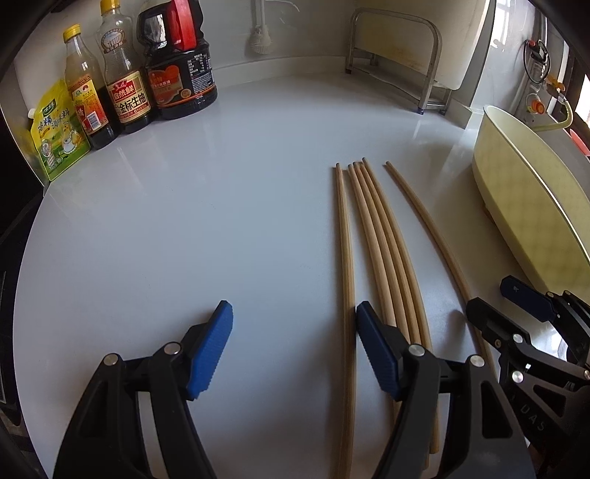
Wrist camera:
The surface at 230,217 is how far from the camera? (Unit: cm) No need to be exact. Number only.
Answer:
16
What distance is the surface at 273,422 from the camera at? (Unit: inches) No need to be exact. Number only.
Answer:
4
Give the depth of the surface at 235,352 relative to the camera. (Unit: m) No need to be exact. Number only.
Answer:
0.11
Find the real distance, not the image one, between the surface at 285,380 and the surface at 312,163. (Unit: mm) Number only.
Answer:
173
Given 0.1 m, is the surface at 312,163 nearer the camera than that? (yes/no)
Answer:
no
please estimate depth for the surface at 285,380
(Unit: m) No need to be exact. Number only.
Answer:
0.11
